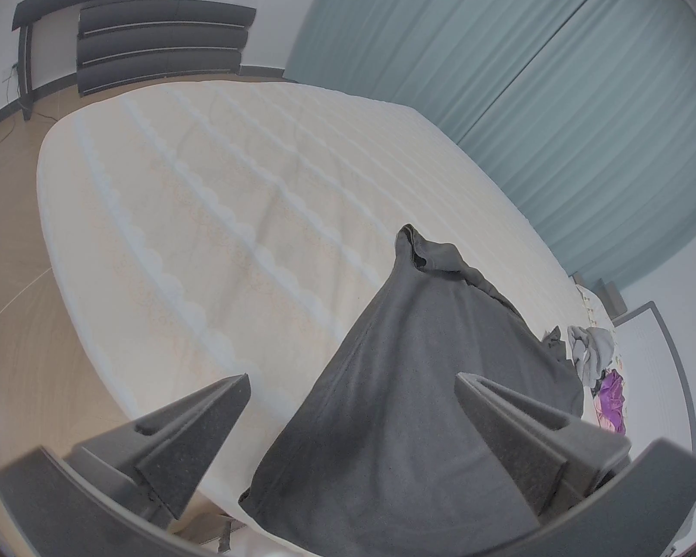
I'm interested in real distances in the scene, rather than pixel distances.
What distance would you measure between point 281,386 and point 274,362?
1.8 cm

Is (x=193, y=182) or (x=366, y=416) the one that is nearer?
(x=366, y=416)

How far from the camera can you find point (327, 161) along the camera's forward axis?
1.010 feet

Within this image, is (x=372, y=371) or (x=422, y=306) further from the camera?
(x=422, y=306)

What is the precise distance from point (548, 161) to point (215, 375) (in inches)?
69.16

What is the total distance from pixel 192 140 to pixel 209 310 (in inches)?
8.60

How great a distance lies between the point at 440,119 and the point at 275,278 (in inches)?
63.08

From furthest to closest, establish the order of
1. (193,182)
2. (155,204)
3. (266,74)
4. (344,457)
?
(266,74) > (193,182) > (155,204) > (344,457)

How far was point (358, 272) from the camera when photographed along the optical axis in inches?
8.95

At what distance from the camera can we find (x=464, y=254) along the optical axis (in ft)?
1.174

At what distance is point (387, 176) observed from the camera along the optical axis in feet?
1.222

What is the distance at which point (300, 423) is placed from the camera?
0.133 metres

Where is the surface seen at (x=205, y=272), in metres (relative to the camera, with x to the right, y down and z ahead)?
(-0.111, -0.004, 0.156)

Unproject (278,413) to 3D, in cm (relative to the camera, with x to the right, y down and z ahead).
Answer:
(-4.8, 9.2, 13.6)

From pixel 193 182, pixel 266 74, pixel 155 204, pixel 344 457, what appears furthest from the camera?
pixel 266 74

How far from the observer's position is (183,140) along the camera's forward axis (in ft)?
0.662

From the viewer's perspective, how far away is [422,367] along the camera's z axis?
196 millimetres

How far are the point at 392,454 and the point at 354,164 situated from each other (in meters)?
0.378

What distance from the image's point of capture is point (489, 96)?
0.956 metres

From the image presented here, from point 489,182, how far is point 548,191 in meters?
0.621

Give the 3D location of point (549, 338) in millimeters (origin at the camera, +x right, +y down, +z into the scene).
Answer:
(431, 134, 368)

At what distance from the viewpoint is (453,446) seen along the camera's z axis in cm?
16.8
